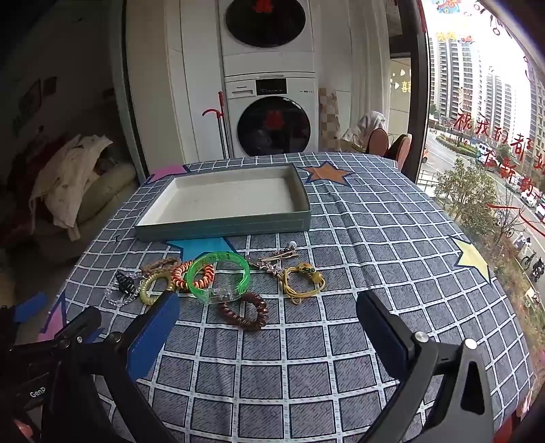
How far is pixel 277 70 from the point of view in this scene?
3.387 feet

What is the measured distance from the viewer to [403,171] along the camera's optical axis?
3.347 ft

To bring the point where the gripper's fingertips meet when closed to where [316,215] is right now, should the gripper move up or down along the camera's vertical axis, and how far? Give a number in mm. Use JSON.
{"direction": "up", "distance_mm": 66}

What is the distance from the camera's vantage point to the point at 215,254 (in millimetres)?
260

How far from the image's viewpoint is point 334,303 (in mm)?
212

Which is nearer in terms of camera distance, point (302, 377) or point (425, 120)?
point (302, 377)

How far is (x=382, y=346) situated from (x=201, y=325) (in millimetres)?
186

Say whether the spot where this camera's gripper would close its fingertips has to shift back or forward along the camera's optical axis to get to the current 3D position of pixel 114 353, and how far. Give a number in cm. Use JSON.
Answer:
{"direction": "back", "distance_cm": 7.8}

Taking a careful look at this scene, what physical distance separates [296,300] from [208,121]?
54.75 inches

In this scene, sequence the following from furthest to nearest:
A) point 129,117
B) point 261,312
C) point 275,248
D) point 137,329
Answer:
1. point 129,117
2. point 275,248
3. point 261,312
4. point 137,329

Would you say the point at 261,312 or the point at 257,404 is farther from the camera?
the point at 261,312

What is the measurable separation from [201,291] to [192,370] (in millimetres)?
84

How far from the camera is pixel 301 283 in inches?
9.51

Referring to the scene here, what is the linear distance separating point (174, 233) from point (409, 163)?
125.0 centimetres

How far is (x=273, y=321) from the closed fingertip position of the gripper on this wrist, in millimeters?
92

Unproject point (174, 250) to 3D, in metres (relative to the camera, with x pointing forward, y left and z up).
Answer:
(0.303, 0.143, -0.028)

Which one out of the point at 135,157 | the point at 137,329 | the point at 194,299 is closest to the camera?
the point at 137,329

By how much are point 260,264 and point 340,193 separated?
247mm

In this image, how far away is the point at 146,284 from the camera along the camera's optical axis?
0.797 feet

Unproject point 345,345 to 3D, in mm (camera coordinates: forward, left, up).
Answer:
(173, -77, -110)

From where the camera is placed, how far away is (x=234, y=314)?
202mm

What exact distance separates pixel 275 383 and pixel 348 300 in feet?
0.39

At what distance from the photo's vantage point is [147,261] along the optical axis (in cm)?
28.6

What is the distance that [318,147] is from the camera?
4.670 feet

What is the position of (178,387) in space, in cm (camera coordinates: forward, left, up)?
(14.5, 8.3, -14.7)

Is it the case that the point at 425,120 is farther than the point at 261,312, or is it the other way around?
the point at 425,120

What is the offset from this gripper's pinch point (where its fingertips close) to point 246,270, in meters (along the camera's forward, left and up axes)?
(0.102, 0.024, -0.006)
